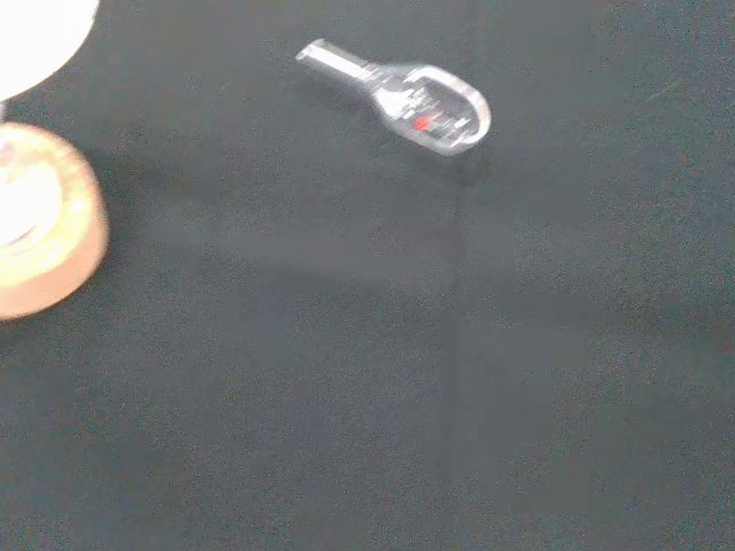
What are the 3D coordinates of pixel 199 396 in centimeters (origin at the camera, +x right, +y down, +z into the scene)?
(-7.3, 5.1, 30.0)

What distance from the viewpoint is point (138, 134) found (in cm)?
34.6

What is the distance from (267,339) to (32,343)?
0.096m

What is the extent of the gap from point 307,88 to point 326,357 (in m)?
0.153

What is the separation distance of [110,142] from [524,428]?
9.42 inches

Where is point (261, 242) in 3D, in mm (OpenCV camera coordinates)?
(-53, -16, 336)

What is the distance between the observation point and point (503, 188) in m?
0.384

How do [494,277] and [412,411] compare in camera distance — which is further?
[494,277]

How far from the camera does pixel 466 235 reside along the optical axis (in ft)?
1.198

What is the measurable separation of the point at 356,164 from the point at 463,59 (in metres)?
0.106

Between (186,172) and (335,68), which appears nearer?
(186,172)

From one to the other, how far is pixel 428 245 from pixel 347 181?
0.175 ft

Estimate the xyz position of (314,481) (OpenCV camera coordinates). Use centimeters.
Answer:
(-2.4, 8.6, 29.6)

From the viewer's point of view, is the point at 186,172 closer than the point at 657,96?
Yes

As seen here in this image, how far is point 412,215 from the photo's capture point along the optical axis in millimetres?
363

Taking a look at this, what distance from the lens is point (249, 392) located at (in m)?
0.305

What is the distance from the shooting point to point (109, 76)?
35.8 cm

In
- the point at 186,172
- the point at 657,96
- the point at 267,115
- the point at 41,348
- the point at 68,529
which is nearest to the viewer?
the point at 68,529

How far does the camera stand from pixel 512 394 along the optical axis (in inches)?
13.11

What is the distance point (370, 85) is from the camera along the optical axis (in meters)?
0.388

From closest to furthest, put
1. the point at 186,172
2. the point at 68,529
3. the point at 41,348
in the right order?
the point at 68,529, the point at 41,348, the point at 186,172

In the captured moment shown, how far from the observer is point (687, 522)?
32.6cm

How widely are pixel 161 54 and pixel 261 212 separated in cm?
10.6
